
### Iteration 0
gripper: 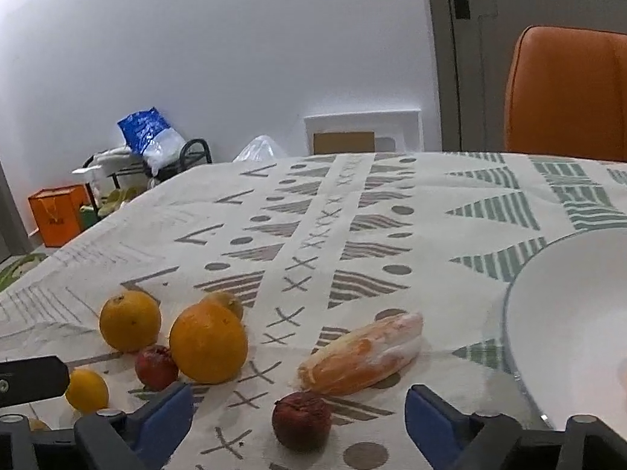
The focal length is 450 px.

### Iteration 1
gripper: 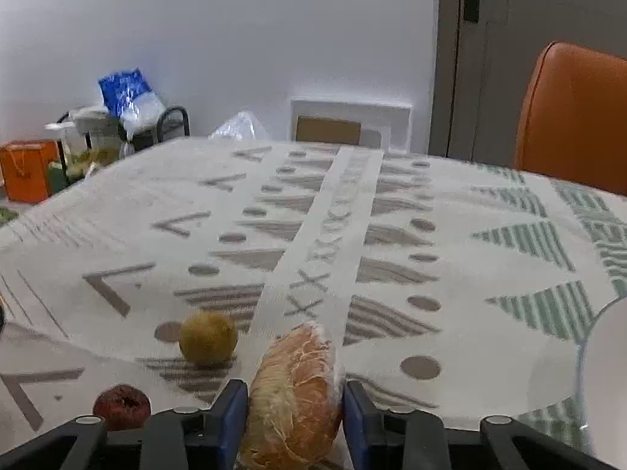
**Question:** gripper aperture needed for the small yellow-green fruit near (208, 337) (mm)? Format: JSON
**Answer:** {"value_mm": 27}

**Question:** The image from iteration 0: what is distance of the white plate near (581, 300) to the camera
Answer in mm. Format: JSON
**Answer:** {"value_mm": 205}

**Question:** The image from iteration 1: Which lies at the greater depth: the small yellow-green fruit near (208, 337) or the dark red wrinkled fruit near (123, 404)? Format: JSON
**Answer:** {"value": "small yellow-green fruit"}

